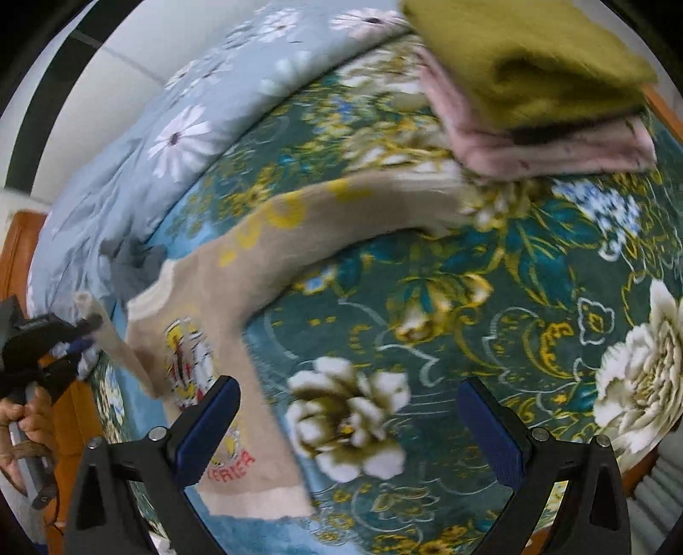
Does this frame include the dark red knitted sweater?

No.

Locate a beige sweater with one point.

(205, 308)

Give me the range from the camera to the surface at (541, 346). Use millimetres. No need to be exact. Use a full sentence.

The estimated depth of the surface at (541, 346) from the camera is 198 mm.

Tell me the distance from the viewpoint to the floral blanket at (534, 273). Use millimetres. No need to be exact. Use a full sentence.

The scene depth at the floral blanket at (534, 273) is 209 mm.

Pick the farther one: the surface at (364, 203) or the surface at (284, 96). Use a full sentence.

When the surface at (364, 203) and the surface at (284, 96) are compared by camera distance, the farther is the surface at (284, 96).

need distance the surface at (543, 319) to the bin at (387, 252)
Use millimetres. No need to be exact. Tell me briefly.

I can't see the bin here.

